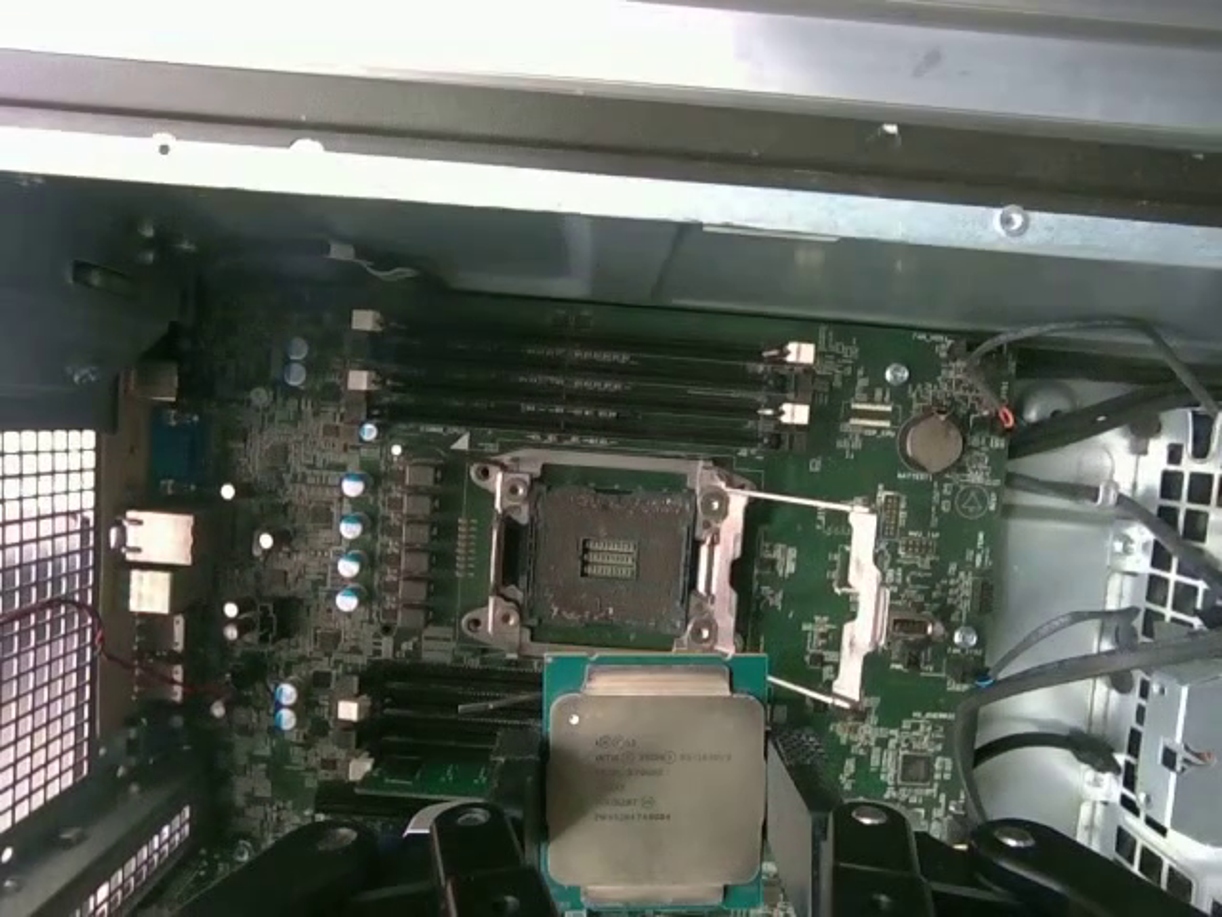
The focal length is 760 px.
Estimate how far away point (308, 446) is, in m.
0.274
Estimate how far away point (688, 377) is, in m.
0.271
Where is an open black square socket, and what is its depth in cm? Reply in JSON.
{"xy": [606, 558], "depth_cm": 27.5}
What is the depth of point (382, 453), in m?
0.274
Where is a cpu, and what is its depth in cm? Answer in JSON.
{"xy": [655, 793], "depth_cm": 14.5}
